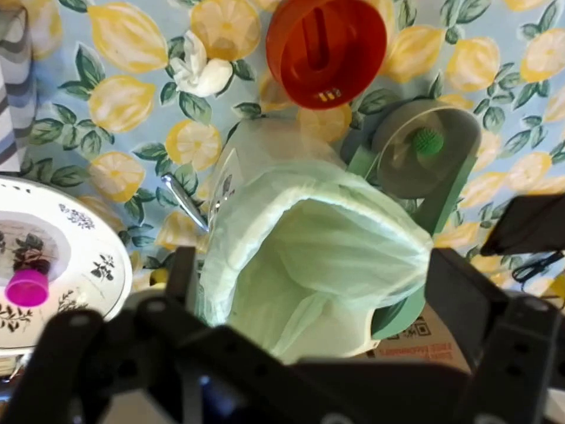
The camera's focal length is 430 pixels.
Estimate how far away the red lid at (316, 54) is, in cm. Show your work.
Real size ≈ 12.8 cm
Edges: (266, 54), (384, 54)
Size in pixels = 384 - 266 = 118 px
Distance = focal length × real size / size in pixels = 430 × 12.8 / 118 = 46.6 cm
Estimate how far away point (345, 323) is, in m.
0.477
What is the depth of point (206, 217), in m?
0.649
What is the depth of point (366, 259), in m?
0.487
